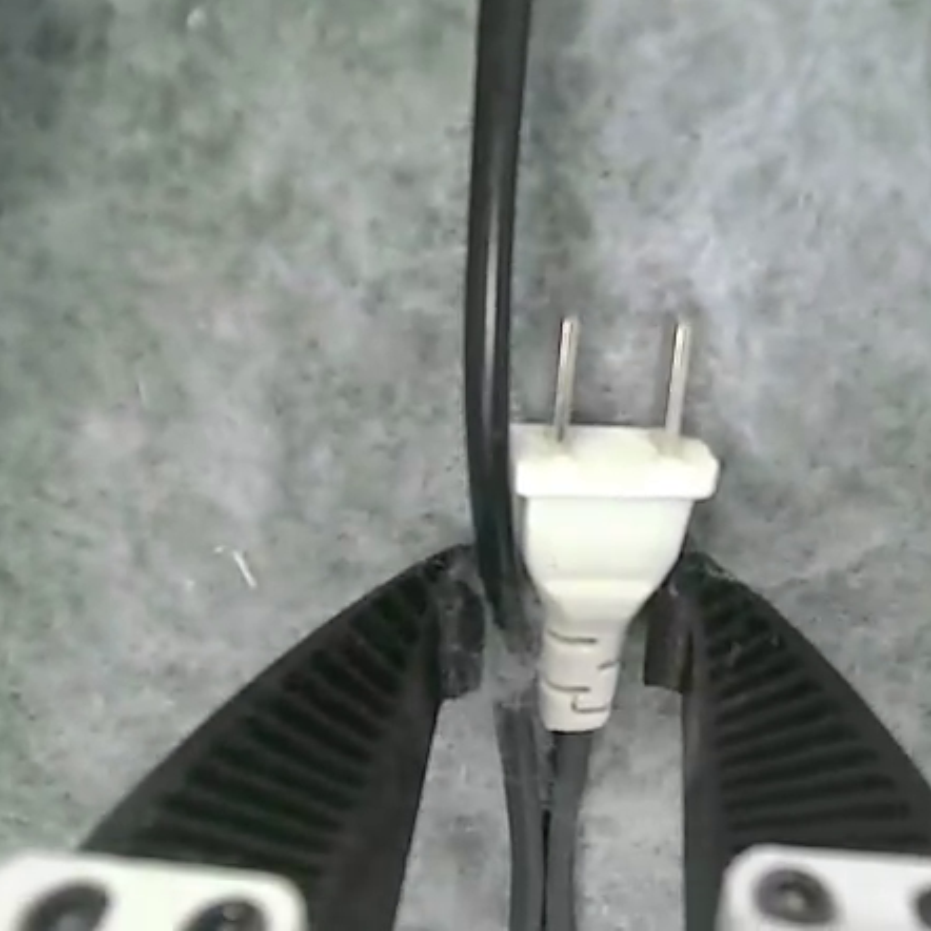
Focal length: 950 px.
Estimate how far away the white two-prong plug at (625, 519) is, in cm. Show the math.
Real size ≈ 1.9 cm
Edge pixels: (519, 530), (689, 514)
Size in pixels = sqrt((689 - 519)^2 + (530 - 514)^2) = 171 px
Depth = focal length * real size / size in pixels = 950 * 1.9 / 171 = 10.6 cm
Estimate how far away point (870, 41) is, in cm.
9.8
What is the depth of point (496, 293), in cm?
9.4
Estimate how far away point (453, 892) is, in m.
0.137
